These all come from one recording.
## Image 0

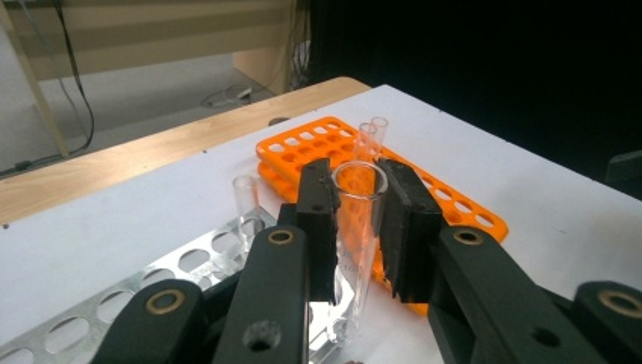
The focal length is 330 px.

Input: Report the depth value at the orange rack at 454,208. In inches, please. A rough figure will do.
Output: 12 inches
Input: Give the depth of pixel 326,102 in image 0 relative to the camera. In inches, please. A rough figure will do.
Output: 24 inches
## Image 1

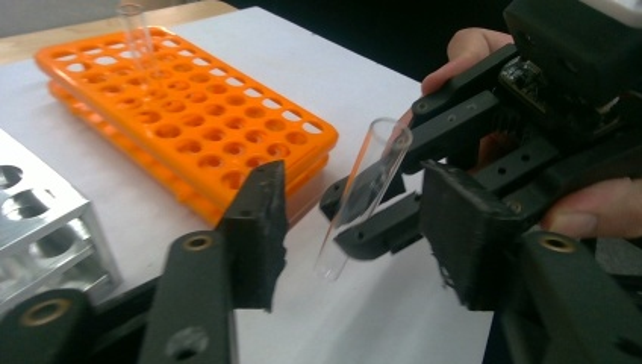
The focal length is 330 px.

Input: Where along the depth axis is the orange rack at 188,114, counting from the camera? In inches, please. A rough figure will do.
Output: 10 inches
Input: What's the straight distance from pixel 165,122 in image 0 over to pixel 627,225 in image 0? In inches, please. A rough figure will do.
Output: 70 inches
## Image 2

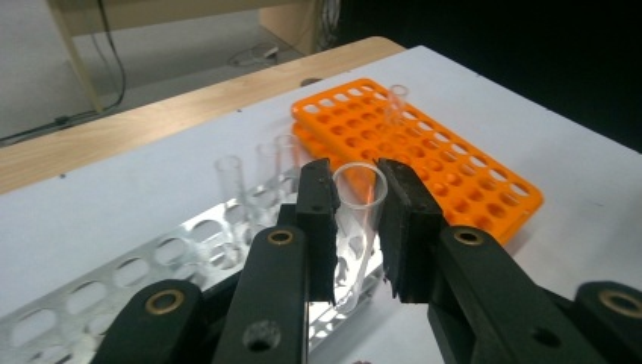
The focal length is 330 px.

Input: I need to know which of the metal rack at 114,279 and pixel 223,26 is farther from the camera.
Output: pixel 223,26
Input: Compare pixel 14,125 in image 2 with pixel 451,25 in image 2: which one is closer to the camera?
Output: pixel 451,25 in image 2
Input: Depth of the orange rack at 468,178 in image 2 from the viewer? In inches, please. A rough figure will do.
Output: 12 inches
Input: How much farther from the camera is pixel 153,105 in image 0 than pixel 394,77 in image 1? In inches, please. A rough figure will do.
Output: 51 inches
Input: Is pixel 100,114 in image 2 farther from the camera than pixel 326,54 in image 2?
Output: yep
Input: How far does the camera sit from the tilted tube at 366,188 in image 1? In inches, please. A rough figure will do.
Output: 5 inches
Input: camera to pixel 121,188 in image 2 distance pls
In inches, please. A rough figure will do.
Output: 12 inches
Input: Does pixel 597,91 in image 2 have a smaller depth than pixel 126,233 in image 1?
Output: nope
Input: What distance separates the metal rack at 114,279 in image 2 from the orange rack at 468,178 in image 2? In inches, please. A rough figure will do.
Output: 11 inches
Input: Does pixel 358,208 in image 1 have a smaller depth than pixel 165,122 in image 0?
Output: yep
